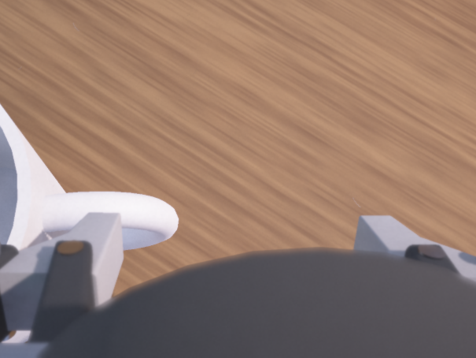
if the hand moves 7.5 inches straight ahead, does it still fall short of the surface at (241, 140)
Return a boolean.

false

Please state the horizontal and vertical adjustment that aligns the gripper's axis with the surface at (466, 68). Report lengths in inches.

5.6 inches to the right; 0.9 inches up

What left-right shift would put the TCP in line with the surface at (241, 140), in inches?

0.4 inches to the right

